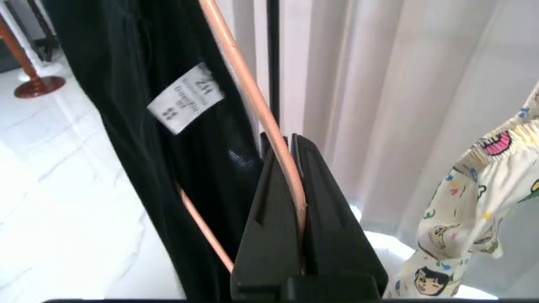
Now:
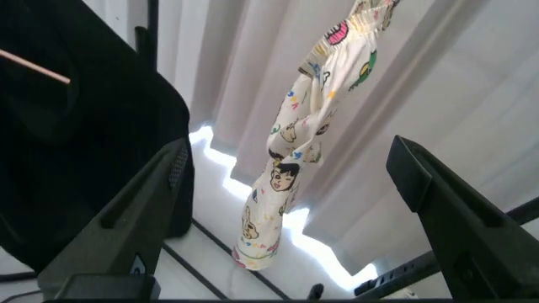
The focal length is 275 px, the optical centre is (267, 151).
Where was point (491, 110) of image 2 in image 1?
out of view
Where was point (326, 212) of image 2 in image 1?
[479, 273]
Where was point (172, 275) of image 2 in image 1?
out of view
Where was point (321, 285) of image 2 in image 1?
out of view
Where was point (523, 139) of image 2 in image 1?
out of view
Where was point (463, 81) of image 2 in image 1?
out of view
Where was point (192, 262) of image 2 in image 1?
out of view
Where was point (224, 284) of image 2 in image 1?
out of view
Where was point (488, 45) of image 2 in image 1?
out of view
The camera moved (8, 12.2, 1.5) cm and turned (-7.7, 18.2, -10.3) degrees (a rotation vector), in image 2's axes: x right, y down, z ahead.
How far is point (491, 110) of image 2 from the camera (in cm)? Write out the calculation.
Same point in image 1: out of view, so can't triangulate
Depth by eye ≈ 64.4 cm
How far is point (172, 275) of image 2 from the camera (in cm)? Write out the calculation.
Same point in image 1: out of view, so can't triangulate
Depth by eye ≈ 97.6 cm
